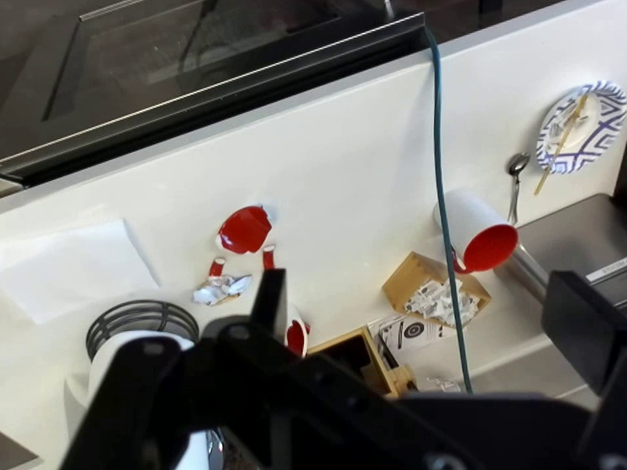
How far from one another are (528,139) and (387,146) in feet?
0.790

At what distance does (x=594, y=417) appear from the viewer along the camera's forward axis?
7.8cm

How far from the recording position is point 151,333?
0.690m

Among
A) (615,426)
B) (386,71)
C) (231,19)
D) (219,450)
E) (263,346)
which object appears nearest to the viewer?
(615,426)

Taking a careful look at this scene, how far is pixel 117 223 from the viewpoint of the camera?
2.048 ft

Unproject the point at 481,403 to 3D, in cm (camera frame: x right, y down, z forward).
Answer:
(3.3, 3.3, 9.4)

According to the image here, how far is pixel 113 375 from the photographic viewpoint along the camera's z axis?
0.100 meters

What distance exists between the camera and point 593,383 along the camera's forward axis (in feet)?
0.428

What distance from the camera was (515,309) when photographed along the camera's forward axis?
998mm

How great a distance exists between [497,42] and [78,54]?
75.3 cm

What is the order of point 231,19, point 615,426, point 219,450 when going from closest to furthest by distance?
point 615,426, point 219,450, point 231,19

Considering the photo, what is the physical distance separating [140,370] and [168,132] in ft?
1.931

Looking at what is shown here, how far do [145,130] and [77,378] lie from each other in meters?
0.415

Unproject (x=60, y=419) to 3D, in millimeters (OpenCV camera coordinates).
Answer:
(-425, 311, 817)

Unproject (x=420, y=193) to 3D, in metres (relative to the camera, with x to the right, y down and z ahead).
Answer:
(0.166, -0.064, 0.746)

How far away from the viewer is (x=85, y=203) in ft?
1.973

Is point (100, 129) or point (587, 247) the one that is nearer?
point (100, 129)

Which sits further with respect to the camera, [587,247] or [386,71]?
[587,247]

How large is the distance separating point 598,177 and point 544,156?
170mm

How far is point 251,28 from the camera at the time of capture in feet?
2.616

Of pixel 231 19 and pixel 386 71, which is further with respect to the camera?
pixel 231 19

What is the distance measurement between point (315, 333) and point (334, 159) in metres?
0.353

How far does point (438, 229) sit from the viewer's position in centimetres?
80.2
